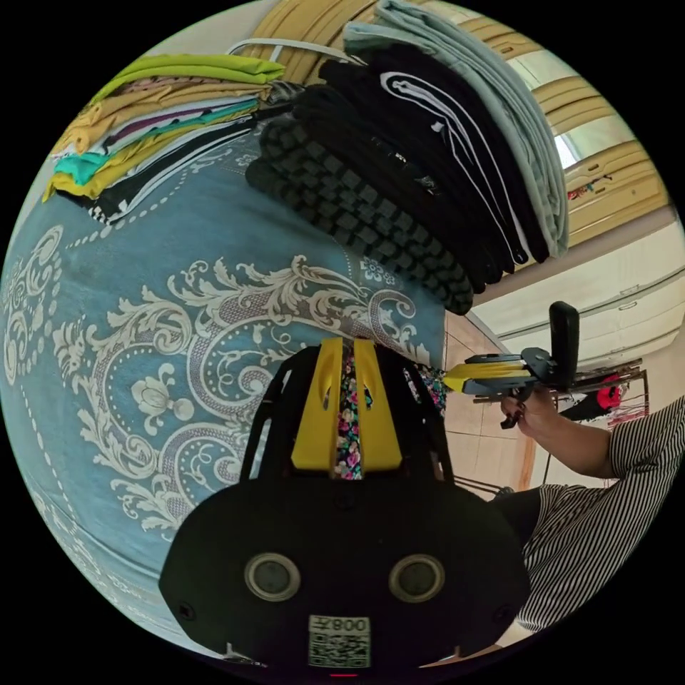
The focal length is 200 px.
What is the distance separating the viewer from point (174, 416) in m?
0.148

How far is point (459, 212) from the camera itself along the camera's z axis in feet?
0.714

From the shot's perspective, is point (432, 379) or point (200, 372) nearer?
point (200, 372)

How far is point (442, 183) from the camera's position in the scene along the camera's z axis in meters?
0.189

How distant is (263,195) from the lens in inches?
9.15

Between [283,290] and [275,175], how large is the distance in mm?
171

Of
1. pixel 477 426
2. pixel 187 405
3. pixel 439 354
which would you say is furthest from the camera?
pixel 477 426

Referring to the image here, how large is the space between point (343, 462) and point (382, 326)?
0.604 feet

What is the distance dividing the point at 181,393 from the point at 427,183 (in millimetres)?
373

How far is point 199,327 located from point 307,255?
0.528 ft

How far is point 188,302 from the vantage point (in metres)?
0.172

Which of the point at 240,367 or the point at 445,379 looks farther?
the point at 445,379

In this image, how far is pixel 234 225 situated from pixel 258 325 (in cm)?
14.4

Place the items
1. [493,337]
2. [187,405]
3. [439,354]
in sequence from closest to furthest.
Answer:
1. [187,405]
2. [439,354]
3. [493,337]

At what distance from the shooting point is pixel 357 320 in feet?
0.870

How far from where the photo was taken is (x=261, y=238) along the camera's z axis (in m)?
0.223

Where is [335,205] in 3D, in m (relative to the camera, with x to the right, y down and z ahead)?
(-0.013, -0.196, 0.235)

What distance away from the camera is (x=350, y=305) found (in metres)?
0.267

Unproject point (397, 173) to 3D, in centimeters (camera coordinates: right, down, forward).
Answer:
(6.6, -22.1, 19.1)

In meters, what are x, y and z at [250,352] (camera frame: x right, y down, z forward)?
(-0.100, 0.004, 0.198)

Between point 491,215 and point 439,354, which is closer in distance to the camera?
point 491,215

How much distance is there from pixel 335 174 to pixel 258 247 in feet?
0.452

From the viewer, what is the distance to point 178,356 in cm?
16.0
